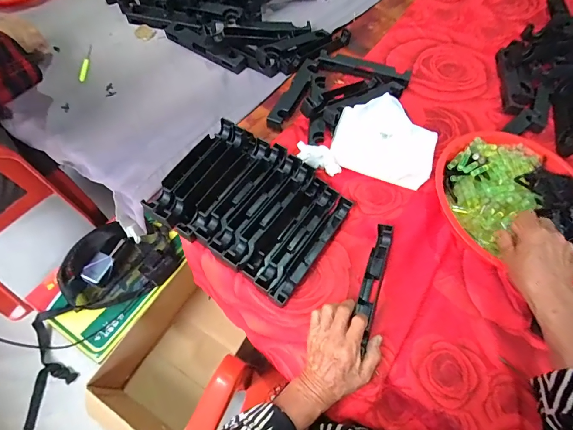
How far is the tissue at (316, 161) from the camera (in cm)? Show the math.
Opposite edges: (297, 146), (341, 167)
Real size ≈ 8.2 cm
Size in the image = √((341 − 297)² + (167 − 146)²) = 49 px
Focal length ≈ 330 px
Depth = focal length × real size ÷ size in the image = 330 × 8.2 ÷ 49 = 55.2 cm
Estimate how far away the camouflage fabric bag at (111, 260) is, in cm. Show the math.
Opposite edges: (58, 284), (174, 243)
Real size ≈ 33.8 cm
Size in the image = √((174 − 58)² + (284 − 243)²) = 123 px
Depth = focal length × real size ÷ size in the image = 330 × 33.8 ÷ 123 = 90.7 cm
